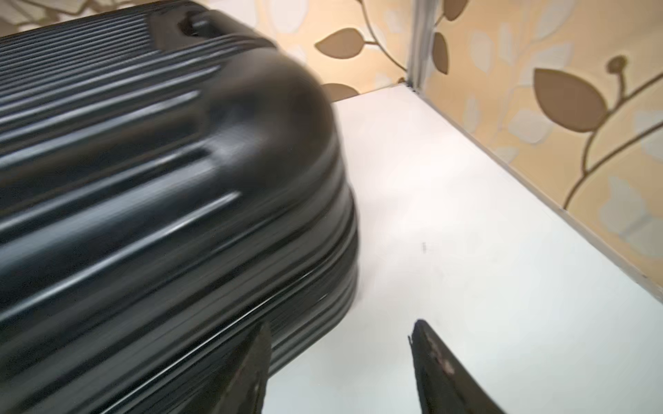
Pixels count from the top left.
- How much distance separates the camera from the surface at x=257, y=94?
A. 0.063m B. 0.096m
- B
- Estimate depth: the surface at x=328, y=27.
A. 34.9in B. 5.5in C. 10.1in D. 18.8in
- D
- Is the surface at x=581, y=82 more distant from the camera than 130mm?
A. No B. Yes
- B
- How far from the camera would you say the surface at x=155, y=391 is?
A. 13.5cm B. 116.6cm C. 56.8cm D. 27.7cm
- A
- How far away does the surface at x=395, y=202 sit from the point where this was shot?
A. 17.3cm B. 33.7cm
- B
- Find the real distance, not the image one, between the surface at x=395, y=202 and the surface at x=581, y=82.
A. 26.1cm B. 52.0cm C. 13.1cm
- A
